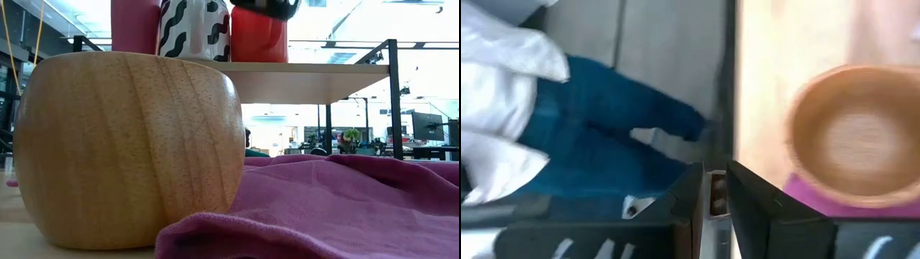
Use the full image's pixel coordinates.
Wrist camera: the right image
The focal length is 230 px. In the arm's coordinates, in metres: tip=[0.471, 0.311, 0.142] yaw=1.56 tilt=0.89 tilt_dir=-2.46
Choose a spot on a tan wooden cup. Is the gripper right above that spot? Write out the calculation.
Tan wooden cup: pixel (859, 129)
Going straight down, the gripper lands at: (794, 181)
Error right in the picture ≈ 0.054 m
Error up in the picture ≈ 0.041 m
Picture right, in the arm's axes = (cos(yaw), sin(yaw)) = (cos(1.56), sin(1.56)) = (0.011, 1.000)
Picture up, in the arm's axes = (-sin(yaw), cos(yaw)) = (-1.000, 0.011)
Move = error right × picture right + error up × picture up = 0.054 × (0.011, 1.000) + 0.041 × (-1.000, 0.011) = (-0.040, 0.054) m
New position = tip + move = (0.471, 0.311) + (-0.040, 0.054) = (0.431, 0.365) m
Distance to move = √((-0.040)² + 0.054²) = 0.067 m
Lined up (within 0.02 m)? 0.067 ≥ 0.02, so no
